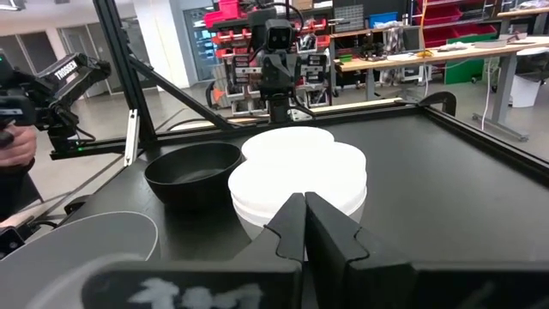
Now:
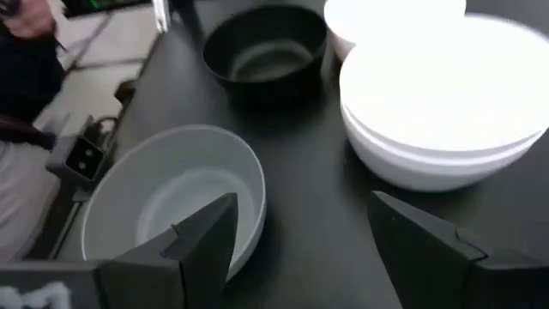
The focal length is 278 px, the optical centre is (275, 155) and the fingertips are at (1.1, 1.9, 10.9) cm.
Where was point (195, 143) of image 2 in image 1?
[112, 227]
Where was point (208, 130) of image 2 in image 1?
[126, 213]
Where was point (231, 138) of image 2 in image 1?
[141, 217]
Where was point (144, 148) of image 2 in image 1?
[66, 228]
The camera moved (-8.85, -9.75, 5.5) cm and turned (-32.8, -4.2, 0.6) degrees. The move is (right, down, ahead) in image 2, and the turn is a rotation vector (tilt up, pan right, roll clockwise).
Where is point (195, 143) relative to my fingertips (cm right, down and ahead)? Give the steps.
Same point in image 1: (112, 227)
Lens distortion: small
With the camera's turn undone = (112, 227) rotated by (32.8, 4.2, -0.6) degrees = (136, 65)
Parallax in y = 65 − 143 = -78 px
Pixels from centre = 65 − 155 = -90 px
Depth = (focal length × move down − pixels from centre × move ahead) ÷ parallax = (278 × (-9.75) − (-90) × 5.5) ÷ (-78) = (-2710.5 − (-495)) ÷ (-78) = -2215.5 ÷ (-78) = 28.4 cm
Right of the camera = (x − centre x) × depth ÷ focal length = (195 − 275) × 28.4 ÷ 278 = -8.2 cm
Down from the camera = (y − centre y) × depth ÷ focal length = (143 − 155) × 28.4 ÷ 278 = -1.2 cm
From the fingertips = (right, down, depth) − fingertips = (-8.2, -1.2, 28.4) − (1.1, 1.9, 10.9) = (-9.3, -3.1, 17.5) cm
If I closed now, would that point be between the fingertips? no
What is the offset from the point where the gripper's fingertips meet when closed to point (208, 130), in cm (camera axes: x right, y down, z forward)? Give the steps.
Same point in image 1: (126, 213)
Lens distortion: small
With the camera's turn undone = (126, 213) rotated by (32.8, 4.2, -0.6) degrees = (145, 51)
Parallax in y = 51 − 130 = -79 px
Pixels from centre = 51 − 155 = -104 px
Depth = (focal length × move down − pixels from centre × move ahead) ÷ parallax = (278 × (-9.75) − (-104) × 5.5) ÷ (-79) = (-2710.5 − (-572)) ÷ (-79) = -2138.5 ÷ (-79) = 27.1 cm
Right of the camera = (x − centre x) × depth ÷ focal length = (208 − 275) × 27.1 ÷ 278 = -6.5 cm
Down from the camera = (y − centre y) × depth ÷ focal length = (130 − 155) × 27.1 ÷ 278 = -2.4 cm
From the fingertips = (right, down, depth) − fingertips = (-6.5, -2.4, 27.1) − (1.1, 1.9, 10.9) = (-7.6, -4.3, 16.2) cm
If I closed now, would that point be between the fingertips? no
